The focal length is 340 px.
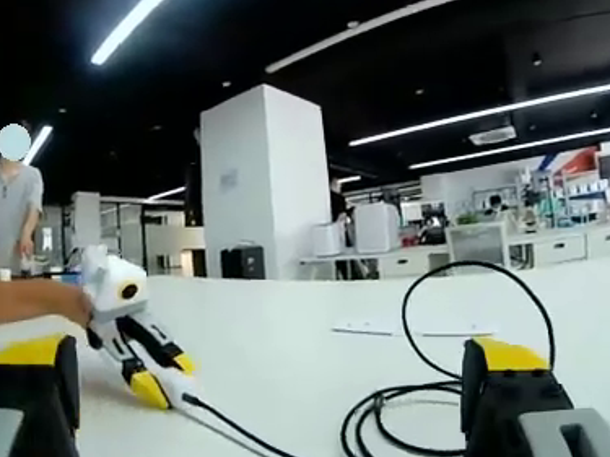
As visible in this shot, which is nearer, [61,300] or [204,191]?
[61,300]

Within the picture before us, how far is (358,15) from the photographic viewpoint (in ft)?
8.579

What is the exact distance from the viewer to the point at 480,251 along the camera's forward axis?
2.130 metres

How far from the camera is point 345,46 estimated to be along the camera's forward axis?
3122mm

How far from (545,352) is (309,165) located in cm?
365.3

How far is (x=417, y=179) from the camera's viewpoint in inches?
217.19

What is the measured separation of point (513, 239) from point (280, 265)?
210.0 centimetres

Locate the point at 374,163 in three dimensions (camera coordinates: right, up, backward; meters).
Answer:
(1.183, 1.069, -5.596)

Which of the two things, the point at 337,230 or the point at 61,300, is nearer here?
the point at 61,300

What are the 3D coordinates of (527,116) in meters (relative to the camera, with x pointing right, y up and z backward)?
(3.818, 1.756, -4.674)

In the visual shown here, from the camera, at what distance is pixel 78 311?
337mm

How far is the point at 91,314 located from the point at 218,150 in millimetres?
3653

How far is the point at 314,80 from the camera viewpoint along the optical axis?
12.326ft

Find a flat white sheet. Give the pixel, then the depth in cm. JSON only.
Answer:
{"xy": [373, 327], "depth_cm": 60.9}

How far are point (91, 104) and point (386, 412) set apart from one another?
14.731ft

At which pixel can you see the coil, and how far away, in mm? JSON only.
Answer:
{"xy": [422, 425], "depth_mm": 262}

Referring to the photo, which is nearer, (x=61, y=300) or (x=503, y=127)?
(x=61, y=300)

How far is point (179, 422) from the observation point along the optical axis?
29.2cm

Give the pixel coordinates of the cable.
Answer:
[283, 452]

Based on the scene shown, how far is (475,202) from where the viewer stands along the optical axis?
543.8 cm
